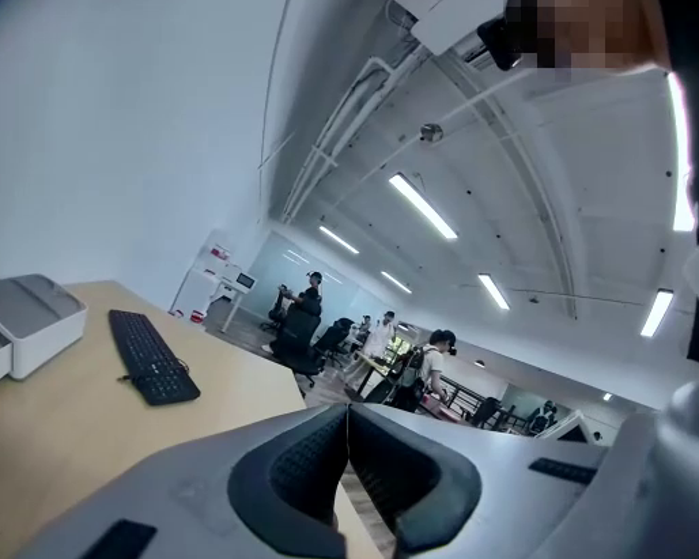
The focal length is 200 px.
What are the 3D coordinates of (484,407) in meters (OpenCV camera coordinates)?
(2.539, 2.286, 2.965)

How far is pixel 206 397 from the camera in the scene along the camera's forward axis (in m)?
0.414

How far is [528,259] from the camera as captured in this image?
9.627 feet

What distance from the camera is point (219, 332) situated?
2.603 m

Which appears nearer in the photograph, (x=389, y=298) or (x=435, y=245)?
(x=435, y=245)

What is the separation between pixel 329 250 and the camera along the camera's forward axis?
5.143 m

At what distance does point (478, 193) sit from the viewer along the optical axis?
260.6 centimetres

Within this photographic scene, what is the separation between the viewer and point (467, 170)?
239.0cm

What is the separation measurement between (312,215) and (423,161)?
121.42 inches

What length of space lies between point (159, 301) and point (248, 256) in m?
3.509

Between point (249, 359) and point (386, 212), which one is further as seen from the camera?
point (386, 212)

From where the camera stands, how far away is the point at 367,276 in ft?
17.362

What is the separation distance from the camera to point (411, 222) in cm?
419.2

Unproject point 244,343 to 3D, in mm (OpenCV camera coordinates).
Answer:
(-1604, 947, 2794)

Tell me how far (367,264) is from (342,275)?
28.87 inches

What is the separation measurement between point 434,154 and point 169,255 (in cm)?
306.5

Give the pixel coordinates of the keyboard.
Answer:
(151, 358)

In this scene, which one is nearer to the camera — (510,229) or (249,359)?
(249,359)
